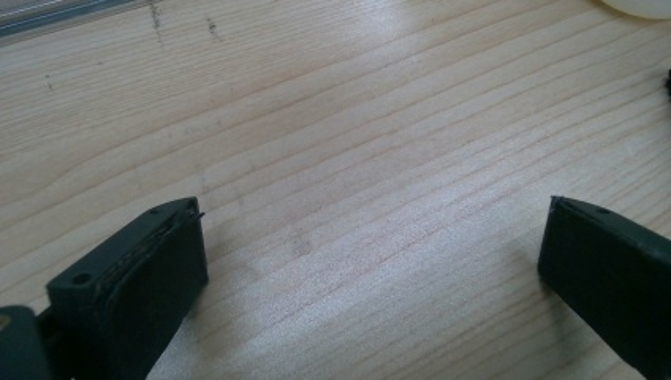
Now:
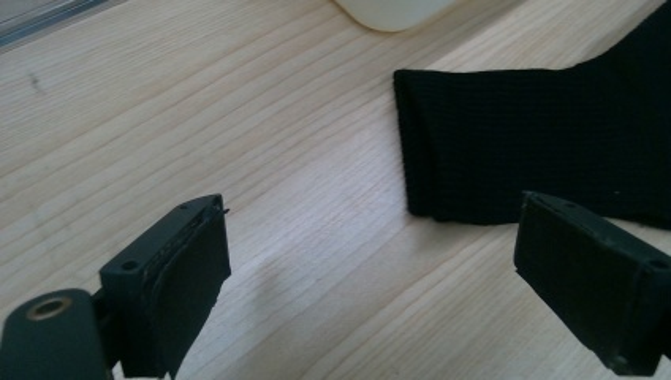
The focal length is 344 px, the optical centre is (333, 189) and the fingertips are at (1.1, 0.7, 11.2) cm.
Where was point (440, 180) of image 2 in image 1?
out of view
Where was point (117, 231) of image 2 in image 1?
[304, 216]
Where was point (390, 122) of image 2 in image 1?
[668, 131]
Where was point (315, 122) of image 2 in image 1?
[560, 117]
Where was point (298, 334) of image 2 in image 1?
out of view
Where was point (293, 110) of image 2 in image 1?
[529, 98]
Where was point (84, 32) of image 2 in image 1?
out of view
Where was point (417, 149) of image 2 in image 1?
out of view
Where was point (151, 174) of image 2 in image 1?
[347, 150]
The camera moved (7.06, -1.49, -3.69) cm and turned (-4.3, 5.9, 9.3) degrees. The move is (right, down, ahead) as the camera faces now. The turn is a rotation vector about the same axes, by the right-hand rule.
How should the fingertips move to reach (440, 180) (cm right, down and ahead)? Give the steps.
Same point in image 1: out of view, so can't triangulate
Depth ~ 14.8 cm
Right of the camera = (x - centre x) * depth / focal length = (440 - 333) * 14.8 / 344 = 4.6 cm
Down from the camera = (y - centre y) * depth / focal length = (180 - 189) * 14.8 / 344 = -0.4 cm
Offset = (right, down, depth) - fingertips = (4.6, -0.4, 14.8) - (1.1, 0.7, 11.2) = (3.5, -1.1, 3.6) cm
Would the fingertips close on that exact spot? no
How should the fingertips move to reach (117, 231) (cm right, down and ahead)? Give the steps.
Same point in image 1: (304, 216)
Lens distortion: small
Without the rotation = (304, 216) rotated by (4.3, -5.9, -9.3) degrees = (271, 198)
Shift in x = 271 - 117 = 154 px
Pixels from centre = 271 - 333 = -62 px
Depth = (focal length * move right - pixels from centre * move ahead) / shift = (344 * 7.06 - (-62) * (-3.69)) / 154 = (2428.64 - 228.78) / 154 = 2199.86 / 154 = 14.3 cm
Right of the camera = (x - centre x) * depth / focal length = (117 - 333) * 14.3 / 344 = -9.0 cm
Down from the camera = (y - centre y) * depth / focal length = (231 - 189) * 14.3 / 344 = 1.7 cm
Offset = (right, down, depth) - fingertips = (-9.0, 1.7, 14.3) - (1.1, 0.7, 11.2) = (-10.1, 1.0, 3.1) cm
Would the fingertips close on that exact spot? no
